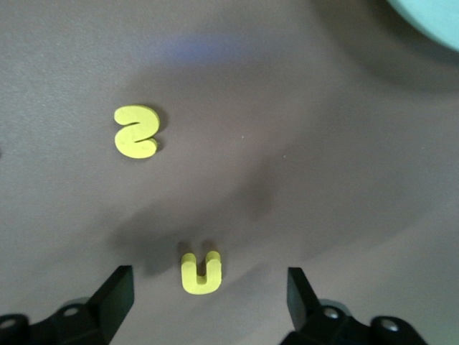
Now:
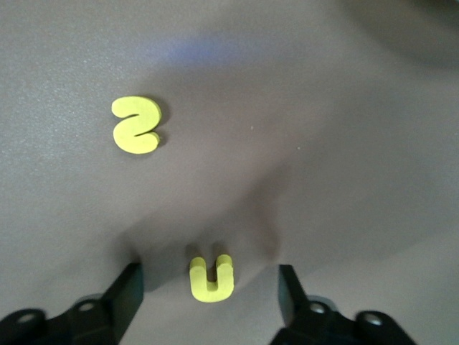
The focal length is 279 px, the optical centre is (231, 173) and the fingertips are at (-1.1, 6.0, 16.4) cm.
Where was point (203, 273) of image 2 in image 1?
[193, 268]
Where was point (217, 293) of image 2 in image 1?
[206, 286]
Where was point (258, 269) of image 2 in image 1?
[244, 264]
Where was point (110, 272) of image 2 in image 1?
[105, 265]
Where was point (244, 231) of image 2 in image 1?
[233, 229]
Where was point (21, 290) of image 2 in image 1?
[19, 281]
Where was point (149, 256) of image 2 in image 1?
[143, 252]
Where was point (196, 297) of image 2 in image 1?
[186, 290]
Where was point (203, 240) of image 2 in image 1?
[194, 237]
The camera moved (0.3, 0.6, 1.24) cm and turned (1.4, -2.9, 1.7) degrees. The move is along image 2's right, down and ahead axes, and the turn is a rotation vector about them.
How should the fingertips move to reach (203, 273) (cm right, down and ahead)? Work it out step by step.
Same point in image 1: (193, 268)
Lens distortion: small
With the camera's turn undone = (193, 268) rotated by (-1.4, 2.9, -1.7) degrees = (210, 276)
Disparity in x = 210 - 203 = 7 px, too small to triangulate
Estimated depth ~ 14.6 cm
Right of the camera = (x - centre x) * depth / focal length = (203 - 231) * 14.6 / 279 = -1.5 cm
Down from the camera = (y - centre y) * depth / focal length = (273 - 173) * 14.6 / 279 = 5.2 cm
Offset = (right, down, depth) - fingertips = (-1.5, 5.2, 14.6) - (-1.1, 6.0, 16.4) = (-0.4, -0.8, -1.8) cm
Between the fingers? yes
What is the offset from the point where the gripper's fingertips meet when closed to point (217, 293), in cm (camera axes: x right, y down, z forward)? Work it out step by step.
Same point in image 1: (206, 286)
Lens distortion: small
With the camera's turn undone = (206, 286) rotated by (-1.4, 2.9, -1.7) degrees = (223, 294)
Disparity in x = 223 - 217 = 6 px, too small to triangulate
Estimated depth ~ 14.9 cm
Right of the camera = (x - centre x) * depth / focal length = (217 - 231) * 14.9 / 279 = -0.7 cm
Down from the camera = (y - centre y) * depth / focal length = (293 - 173) * 14.9 / 279 = 6.4 cm
Offset = (right, down, depth) - fingertips = (-0.7, 6.4, 14.9) - (-1.1, 6.0, 16.4) = (0.4, 0.4, -1.5) cm
Between the fingers? yes
